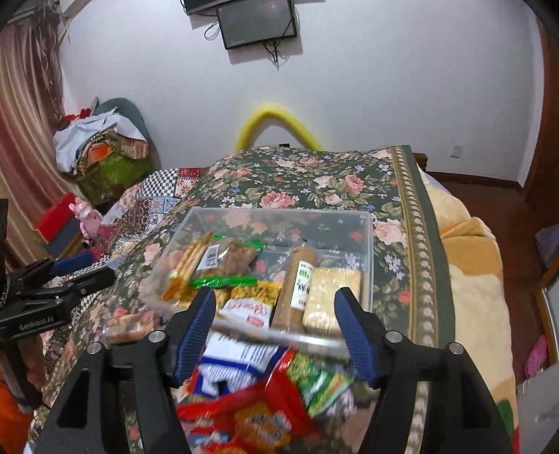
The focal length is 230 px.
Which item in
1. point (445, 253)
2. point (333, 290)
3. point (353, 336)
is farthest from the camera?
point (445, 253)

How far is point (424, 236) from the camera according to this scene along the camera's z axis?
300 mm

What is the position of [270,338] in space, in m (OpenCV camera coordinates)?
(-0.008, 0.103, 0.194)

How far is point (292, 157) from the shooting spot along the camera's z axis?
65.5cm

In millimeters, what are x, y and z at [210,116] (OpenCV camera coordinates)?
(-435, -711, 1288)

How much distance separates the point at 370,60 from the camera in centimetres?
93.3

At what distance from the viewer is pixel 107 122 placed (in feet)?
3.515

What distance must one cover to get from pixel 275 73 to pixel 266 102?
0.648 feet

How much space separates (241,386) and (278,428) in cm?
5.2

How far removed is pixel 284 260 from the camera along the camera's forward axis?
1.048ft

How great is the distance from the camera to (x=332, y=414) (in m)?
0.160

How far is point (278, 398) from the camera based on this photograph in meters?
0.140

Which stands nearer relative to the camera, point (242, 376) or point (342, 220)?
point (242, 376)

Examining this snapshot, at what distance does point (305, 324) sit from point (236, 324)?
70mm

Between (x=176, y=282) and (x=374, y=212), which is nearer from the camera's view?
(x=176, y=282)

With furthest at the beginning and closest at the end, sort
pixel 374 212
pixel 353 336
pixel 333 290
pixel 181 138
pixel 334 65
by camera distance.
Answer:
pixel 181 138 > pixel 334 65 > pixel 374 212 > pixel 333 290 > pixel 353 336

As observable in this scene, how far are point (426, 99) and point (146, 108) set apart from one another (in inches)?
71.66

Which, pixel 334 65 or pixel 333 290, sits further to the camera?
pixel 334 65

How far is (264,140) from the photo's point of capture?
1.372 meters

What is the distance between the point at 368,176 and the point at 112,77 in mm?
1825

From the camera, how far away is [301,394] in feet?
0.552

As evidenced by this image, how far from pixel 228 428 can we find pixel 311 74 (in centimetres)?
139.0

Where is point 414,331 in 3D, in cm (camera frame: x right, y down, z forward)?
(15.3, 11.6, 20.5)
